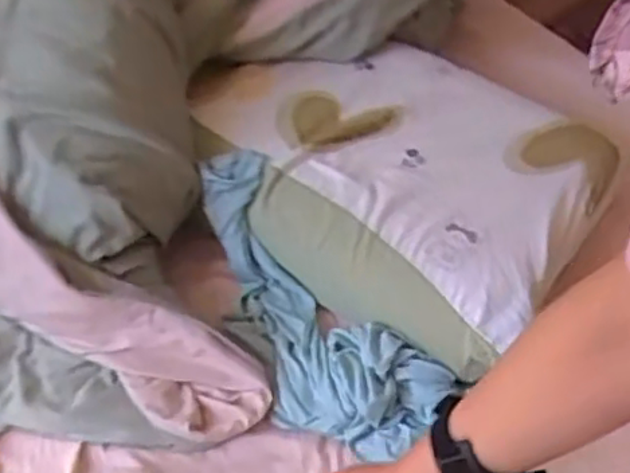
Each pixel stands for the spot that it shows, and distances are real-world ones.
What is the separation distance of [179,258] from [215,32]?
278mm

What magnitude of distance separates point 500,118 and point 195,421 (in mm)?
455

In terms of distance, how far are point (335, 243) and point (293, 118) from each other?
210mm

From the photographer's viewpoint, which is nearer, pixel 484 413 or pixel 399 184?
pixel 484 413

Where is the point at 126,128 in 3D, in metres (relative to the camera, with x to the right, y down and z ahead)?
(-0.195, -0.112, 0.787)

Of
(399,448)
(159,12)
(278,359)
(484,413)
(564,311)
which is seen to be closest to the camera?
(564,311)

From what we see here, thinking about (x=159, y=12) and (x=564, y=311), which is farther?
(x=159, y=12)

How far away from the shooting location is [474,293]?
0.710 meters

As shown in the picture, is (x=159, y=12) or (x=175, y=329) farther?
(x=159, y=12)

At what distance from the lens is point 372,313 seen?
0.767 meters

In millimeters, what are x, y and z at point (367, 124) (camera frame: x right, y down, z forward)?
(59, -126, 857)

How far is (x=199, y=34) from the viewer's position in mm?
915

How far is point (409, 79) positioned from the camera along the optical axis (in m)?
0.882

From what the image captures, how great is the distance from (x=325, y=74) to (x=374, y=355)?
0.367m

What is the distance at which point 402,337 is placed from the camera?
74.1 centimetres

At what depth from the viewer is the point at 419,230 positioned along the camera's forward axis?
752 mm

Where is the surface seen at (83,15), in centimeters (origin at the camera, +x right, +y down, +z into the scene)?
(-25.7, -24.6, 84.1)

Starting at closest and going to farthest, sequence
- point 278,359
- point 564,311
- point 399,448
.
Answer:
point 564,311 → point 399,448 → point 278,359

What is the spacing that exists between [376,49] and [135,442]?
1.745ft

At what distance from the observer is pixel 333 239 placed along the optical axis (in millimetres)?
760

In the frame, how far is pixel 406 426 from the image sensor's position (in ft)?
2.379

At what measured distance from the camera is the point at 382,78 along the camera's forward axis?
2.944 ft

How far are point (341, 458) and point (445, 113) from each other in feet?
1.267
